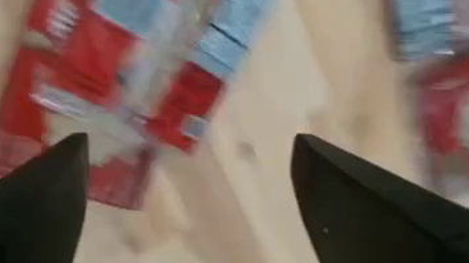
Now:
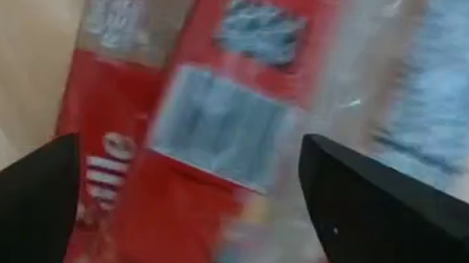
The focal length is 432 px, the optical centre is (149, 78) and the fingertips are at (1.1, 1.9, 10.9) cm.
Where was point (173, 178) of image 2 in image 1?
[99, 27]
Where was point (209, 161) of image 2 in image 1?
[120, 20]
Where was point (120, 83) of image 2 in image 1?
out of view
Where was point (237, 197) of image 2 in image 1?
[132, 41]
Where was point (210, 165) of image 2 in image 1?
[120, 23]
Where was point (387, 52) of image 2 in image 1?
out of view
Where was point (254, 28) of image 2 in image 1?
out of view
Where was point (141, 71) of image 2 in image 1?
out of view
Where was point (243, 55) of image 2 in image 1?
out of view
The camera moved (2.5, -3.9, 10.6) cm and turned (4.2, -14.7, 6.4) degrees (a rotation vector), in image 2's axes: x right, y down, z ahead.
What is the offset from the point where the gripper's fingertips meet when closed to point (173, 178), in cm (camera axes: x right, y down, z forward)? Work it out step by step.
Same point in image 1: (99, 27)
Lens distortion: small
Corrected for the turn = (99, 27) rotated by (-4.2, 14.7, -6.4) degrees = (207, 59)
Shift in y = 59 - 178 = -119 px
Pixels from centre = 59 - 78 = -19 px
Depth = (focal length * move down - pixels from centre * move ahead) / shift = (432 * (-3.9) - (-19) * 10.6) / (-119) = (-1684.8 - (-201.4)) / (-119) = -1483.4 / (-119) = 12.5 cm
Right of the camera = (x - centre x) * depth / focal length = (173 - 149) * 12.5 / 432 = 0.7 cm
Down from the camera = (y - centre y) * depth / focal length = (178 - 78) * 12.5 / 432 = 2.9 cm
Offset = (right, down, depth) - fingertips = (0.7, 2.9, 12.5) - (1.1, 1.9, 10.9) = (-0.4, 1.0, 1.6) cm
Between the fingers? maybe
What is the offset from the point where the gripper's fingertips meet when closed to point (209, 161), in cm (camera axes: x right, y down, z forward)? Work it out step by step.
Same point in image 1: (120, 20)
Lens distortion: small
Corrected for the turn = (120, 20) rotated by (-4.2, 14.7, -6.4) degrees = (227, 49)
Shift in y = 49 - 161 = -112 px
Pixels from centre = 49 - 78 = -29 px
Depth = (focal length * move down - pixels from centre * move ahead) / shift = (432 * (-3.9) - (-29) * 10.6) / (-112) = (-1684.8 - (-307.4)) / (-112) = -1377.4 / (-112) = 12.3 cm
Right of the camera = (x - centre x) * depth / focal length = (209 - 149) * 12.3 / 432 = 1.7 cm
Down from the camera = (y - centre y) * depth / focal length = (161 - 78) * 12.3 / 432 = 2.4 cm
Offset = (right, down, depth) - fingertips = (1.7, 2.4, 12.3) - (1.1, 1.9, 10.9) = (0.6, 0.5, 1.4) cm
Between the fingers? maybe
